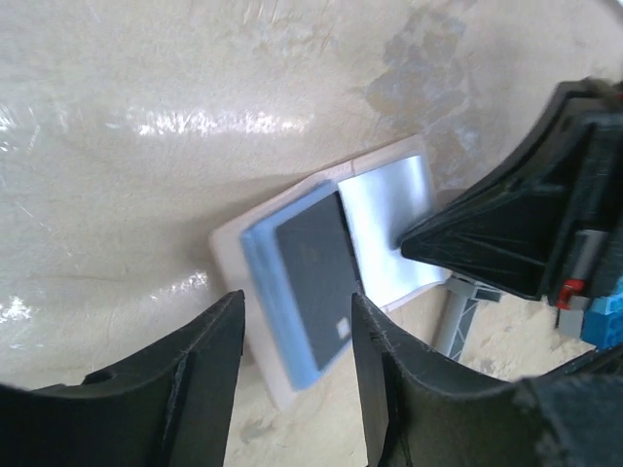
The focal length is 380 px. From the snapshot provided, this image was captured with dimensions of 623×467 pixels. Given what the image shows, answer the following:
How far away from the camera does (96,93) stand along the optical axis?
0.16 meters

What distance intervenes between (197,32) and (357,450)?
28.4 cm

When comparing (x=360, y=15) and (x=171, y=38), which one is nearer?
(x=171, y=38)

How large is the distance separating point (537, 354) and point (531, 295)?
219mm

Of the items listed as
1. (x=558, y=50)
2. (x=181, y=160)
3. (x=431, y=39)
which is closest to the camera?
(x=181, y=160)

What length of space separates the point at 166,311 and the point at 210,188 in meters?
0.07

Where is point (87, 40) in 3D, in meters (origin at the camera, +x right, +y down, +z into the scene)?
(-0.093, -0.079, 0.152)

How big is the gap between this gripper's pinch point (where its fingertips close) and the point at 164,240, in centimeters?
7.7

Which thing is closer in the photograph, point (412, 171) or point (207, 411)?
point (207, 411)

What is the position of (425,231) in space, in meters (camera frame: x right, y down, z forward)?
(0.063, -0.003, 0.221)

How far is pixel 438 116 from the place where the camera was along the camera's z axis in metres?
0.25

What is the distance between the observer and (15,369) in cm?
16.3

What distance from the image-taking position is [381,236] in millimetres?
237

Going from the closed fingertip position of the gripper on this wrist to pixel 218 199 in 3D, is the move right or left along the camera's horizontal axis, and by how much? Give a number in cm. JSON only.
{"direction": "left", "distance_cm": 4.2}

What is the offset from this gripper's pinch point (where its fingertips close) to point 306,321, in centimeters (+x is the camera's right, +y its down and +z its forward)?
(0.2, 2.0, 5.1)

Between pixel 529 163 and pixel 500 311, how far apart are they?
18.6cm

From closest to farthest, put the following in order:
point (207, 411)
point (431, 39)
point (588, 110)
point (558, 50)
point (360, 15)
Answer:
point (207, 411)
point (588, 110)
point (360, 15)
point (431, 39)
point (558, 50)

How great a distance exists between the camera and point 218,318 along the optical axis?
0.11 m

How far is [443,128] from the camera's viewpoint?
0.25 meters

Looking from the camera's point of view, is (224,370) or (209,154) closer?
(224,370)

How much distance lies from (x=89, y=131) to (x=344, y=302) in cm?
15.1

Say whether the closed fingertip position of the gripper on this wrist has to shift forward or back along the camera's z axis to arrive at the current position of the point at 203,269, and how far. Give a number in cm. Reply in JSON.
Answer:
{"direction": "forward", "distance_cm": 4.5}

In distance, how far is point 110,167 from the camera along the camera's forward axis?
6.48 inches

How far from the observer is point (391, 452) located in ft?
0.24

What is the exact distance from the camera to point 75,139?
156 millimetres

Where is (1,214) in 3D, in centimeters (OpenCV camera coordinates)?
(-12.6, -0.9, 15.0)
